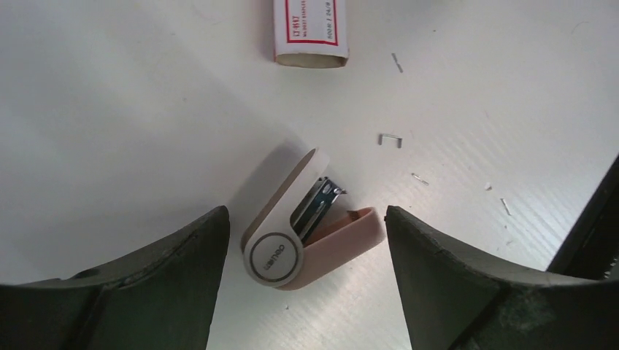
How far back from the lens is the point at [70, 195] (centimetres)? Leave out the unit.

14

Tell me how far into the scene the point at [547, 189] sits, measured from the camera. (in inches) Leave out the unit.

8

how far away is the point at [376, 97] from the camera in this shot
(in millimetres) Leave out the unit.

180

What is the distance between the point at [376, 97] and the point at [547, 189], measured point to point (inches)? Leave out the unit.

5

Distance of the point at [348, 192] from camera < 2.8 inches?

No

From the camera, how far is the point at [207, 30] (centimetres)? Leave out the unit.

16

